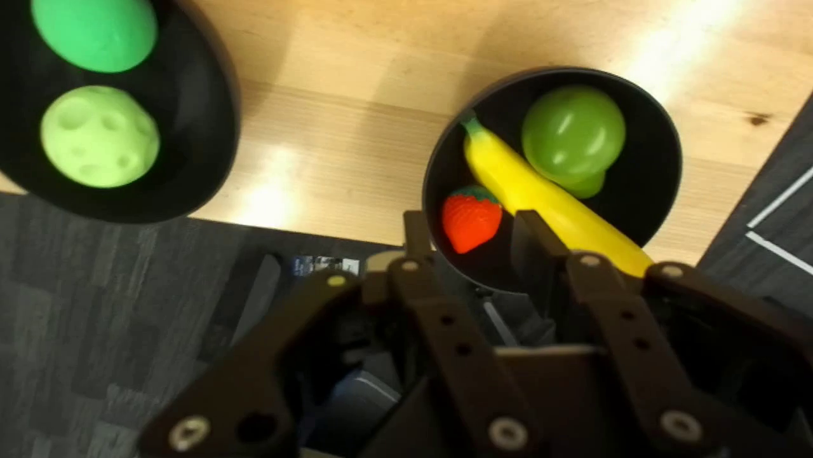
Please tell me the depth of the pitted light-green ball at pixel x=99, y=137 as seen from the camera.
0.294 m.
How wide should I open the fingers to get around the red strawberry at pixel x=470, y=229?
0.045 m.
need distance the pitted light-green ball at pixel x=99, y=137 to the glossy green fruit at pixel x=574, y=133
0.302 m.
